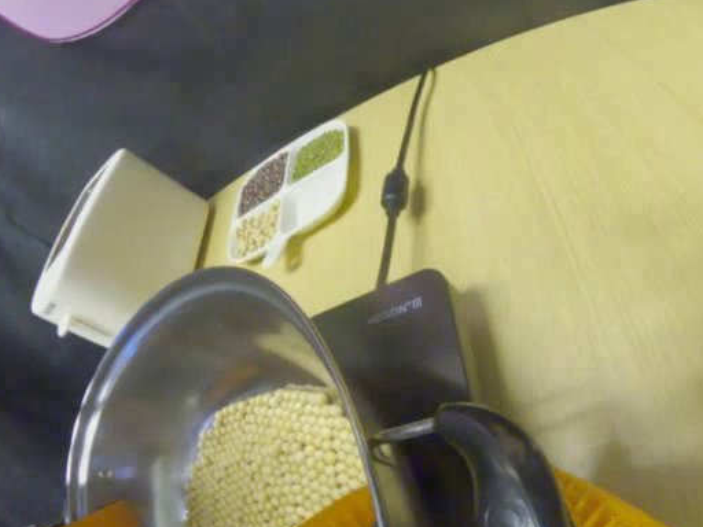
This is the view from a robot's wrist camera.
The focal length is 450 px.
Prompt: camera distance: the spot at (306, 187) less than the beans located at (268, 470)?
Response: no

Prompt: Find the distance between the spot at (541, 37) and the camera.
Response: The distance between the lens and the spot at (541, 37) is 0.378 meters.

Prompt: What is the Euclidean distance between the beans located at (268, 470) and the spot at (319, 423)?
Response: Between the beans located at (268, 470) and the spot at (319, 423), the distance is 0.049 meters.

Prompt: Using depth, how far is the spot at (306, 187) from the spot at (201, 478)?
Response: The spot at (306, 187) and the spot at (201, 478) sit about 0.295 meters from each other.

